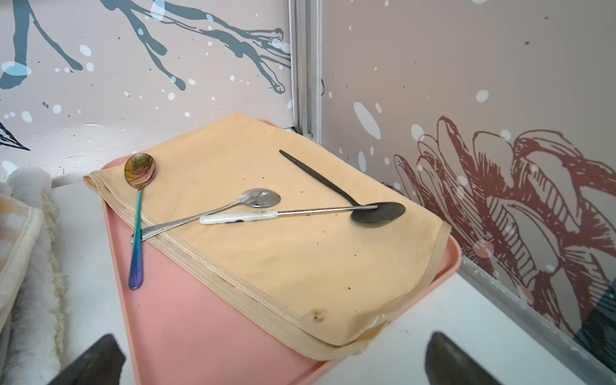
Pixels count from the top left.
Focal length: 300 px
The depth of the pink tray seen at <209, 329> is 8.8 inches.
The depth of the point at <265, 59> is 20.2 inches.
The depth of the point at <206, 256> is 10.9 inches.
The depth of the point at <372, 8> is 14.5 inches.
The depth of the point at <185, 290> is 9.9 inches.
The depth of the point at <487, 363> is 8.6 inches.
